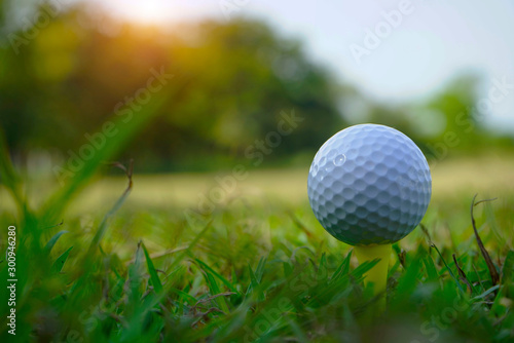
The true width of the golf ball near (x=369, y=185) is 4.2 centimetres.
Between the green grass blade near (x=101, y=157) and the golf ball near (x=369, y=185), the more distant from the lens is the golf ball.
